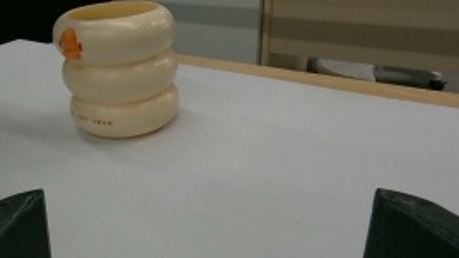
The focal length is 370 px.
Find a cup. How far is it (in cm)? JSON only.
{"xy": [118, 69], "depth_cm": 29.3}
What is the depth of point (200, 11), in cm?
154.2
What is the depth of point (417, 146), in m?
0.288
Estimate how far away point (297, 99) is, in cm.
37.7
